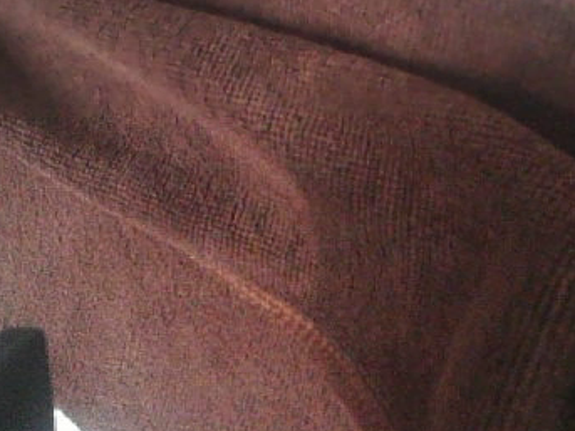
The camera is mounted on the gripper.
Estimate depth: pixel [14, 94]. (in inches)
7.5 in
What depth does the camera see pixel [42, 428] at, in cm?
12.1 cm
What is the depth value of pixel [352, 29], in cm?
14.0 cm
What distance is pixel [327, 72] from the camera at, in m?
0.138 m
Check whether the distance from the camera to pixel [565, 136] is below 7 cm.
No
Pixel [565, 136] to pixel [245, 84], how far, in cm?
5.5 cm
